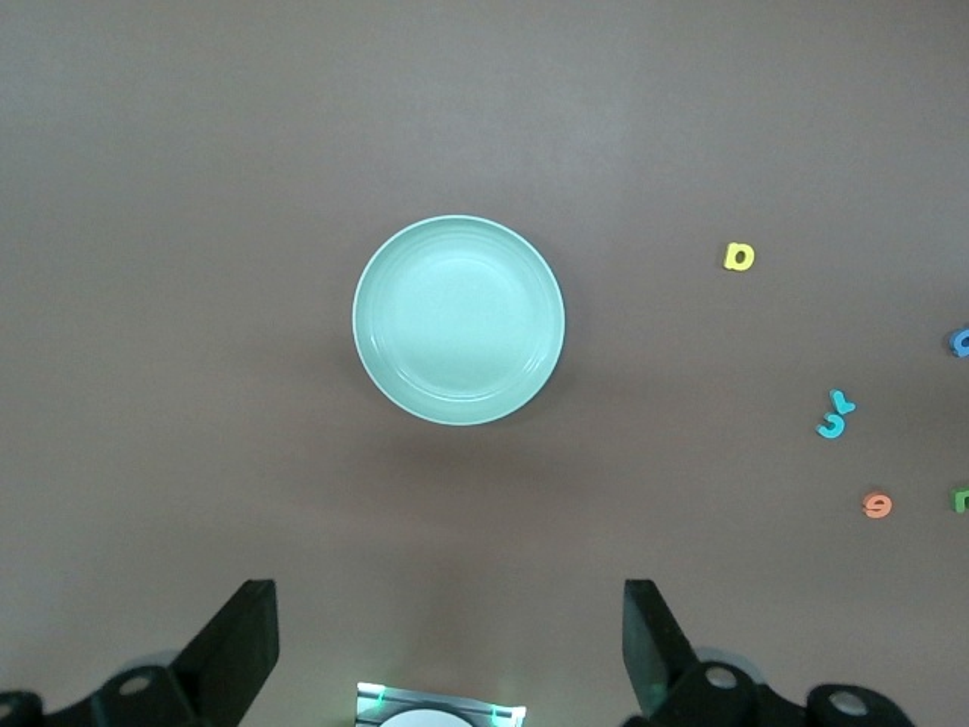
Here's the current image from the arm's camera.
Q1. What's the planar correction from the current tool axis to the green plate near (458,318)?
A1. You'd move 20 mm left and 76 mm up.

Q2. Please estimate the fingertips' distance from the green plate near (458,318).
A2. Something like 414 mm.

